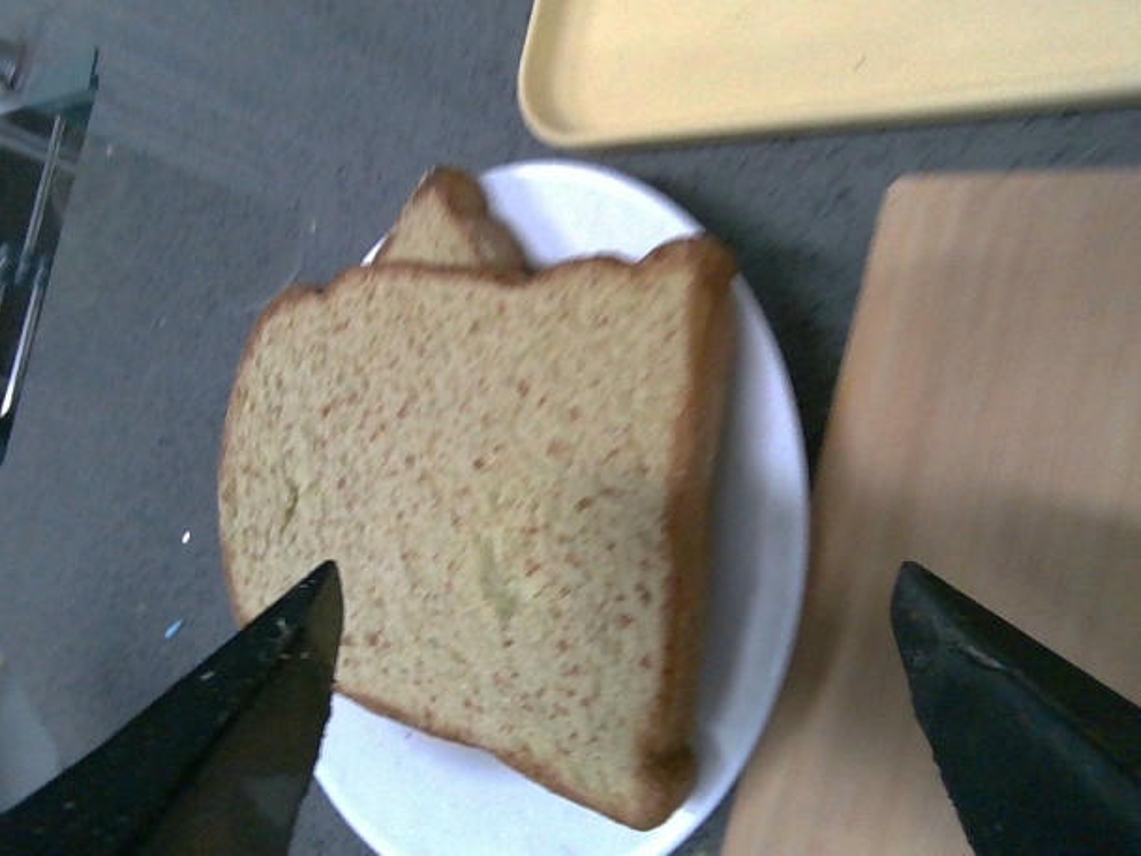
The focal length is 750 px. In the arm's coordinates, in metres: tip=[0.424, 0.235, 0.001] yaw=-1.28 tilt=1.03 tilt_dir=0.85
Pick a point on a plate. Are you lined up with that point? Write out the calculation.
Plate: at (766, 464)
Spot straight below the gripper: (785, 599)
Offset right in the image ≈ 0.000 m
Offset up in the image ≈ 0.026 m
Image right, in the arm's axes = (cos(yaw), sin(yaw)) = (cos(-1.28), sin(-1.28)) = (0.287, -0.958)
Image up, in the arm's axes = (-sin(yaw), cos(yaw)) = (0.958, 0.287)
Move = offset right × image right + offset up × image up = 0.000 × (0.287, -0.958) + 0.026 × (0.958, 0.287) = (0.025, 0.007) m
Target = tip + move = (0.424, 0.235) + (0.025, 0.007) = (0.449, 0.242) m
Length of the move = √(0.025² + 0.007²) = 0.026 m
Lined up (within 0.02 m)? 0.026 ≥ 0.02, so no
